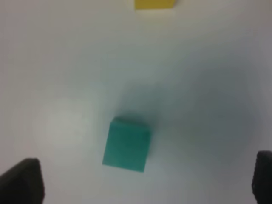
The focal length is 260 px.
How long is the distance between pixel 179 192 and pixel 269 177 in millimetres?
178

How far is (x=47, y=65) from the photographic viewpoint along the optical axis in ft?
0.884

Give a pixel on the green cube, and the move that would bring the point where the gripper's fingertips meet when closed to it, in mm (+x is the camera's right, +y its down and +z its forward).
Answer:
[127, 145], offset (-12, 8, 118)

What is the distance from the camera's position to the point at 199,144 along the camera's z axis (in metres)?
0.272

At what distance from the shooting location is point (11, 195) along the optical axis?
3.64 inches

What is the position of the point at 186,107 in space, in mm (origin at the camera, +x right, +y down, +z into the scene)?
(55, 4, 272)

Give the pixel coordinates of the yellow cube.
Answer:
(154, 3)

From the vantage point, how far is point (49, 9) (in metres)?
0.270

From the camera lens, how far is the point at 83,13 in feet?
0.887

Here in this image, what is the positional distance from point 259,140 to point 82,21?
0.738 ft

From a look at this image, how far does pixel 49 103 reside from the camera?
10.61 inches

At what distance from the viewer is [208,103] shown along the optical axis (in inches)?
10.73

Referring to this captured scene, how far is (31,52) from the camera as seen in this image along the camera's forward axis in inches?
10.59

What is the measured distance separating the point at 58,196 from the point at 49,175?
0.024 m

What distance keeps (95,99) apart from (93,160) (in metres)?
0.064

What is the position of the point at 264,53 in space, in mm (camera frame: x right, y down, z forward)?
(137, -53, 273)
